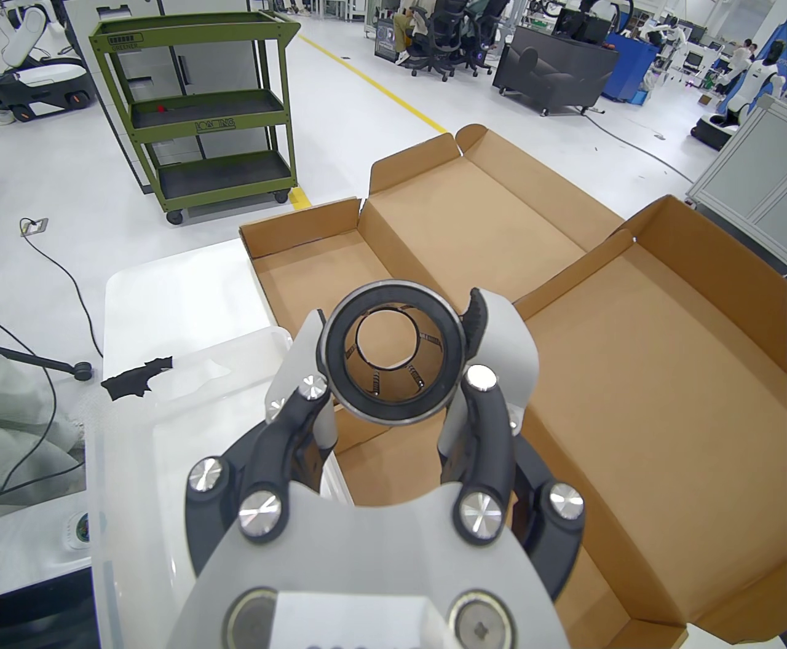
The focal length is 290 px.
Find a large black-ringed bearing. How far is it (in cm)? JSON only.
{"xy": [372, 296], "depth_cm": 10.6}
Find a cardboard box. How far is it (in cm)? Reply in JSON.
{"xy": [656, 406], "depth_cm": 25.6}
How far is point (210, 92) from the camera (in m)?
1.34
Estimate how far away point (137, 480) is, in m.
0.30
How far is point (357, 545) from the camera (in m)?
0.05
